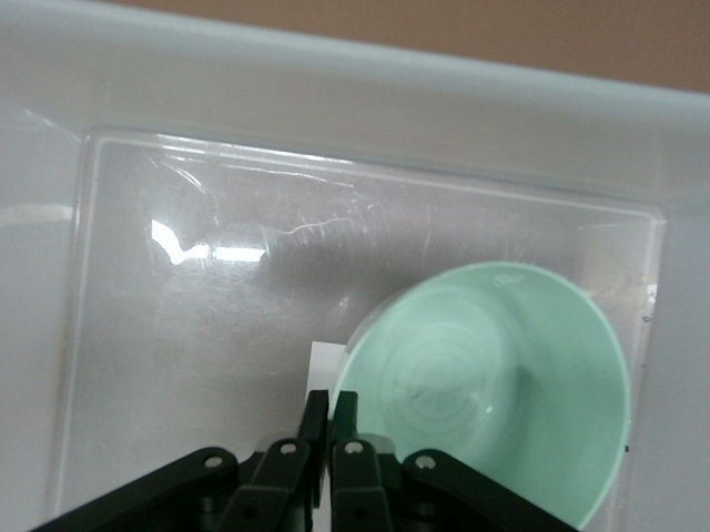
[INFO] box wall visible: yes
